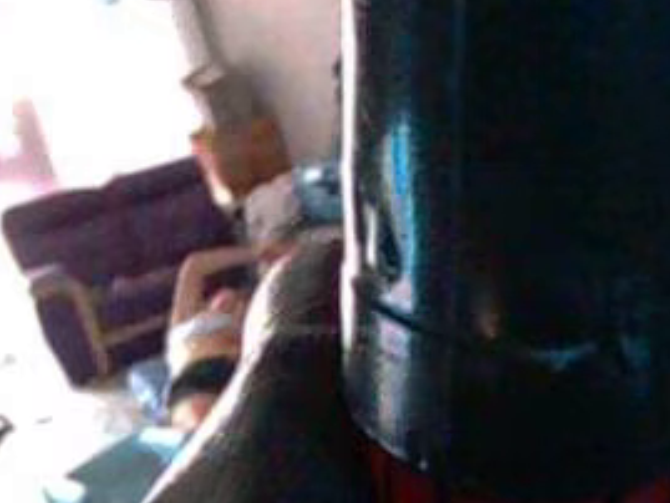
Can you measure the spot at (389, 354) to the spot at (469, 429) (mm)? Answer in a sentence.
It's about 6 mm.
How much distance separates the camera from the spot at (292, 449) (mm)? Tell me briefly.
65 mm.
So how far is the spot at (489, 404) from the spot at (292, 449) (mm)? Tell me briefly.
Somewhere around 14 mm.
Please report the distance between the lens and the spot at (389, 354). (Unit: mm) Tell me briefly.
Estimated at 60 mm.
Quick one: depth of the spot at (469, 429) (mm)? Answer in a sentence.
It's roughly 57 mm from the lens.
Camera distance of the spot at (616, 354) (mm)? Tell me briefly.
About 55 mm.
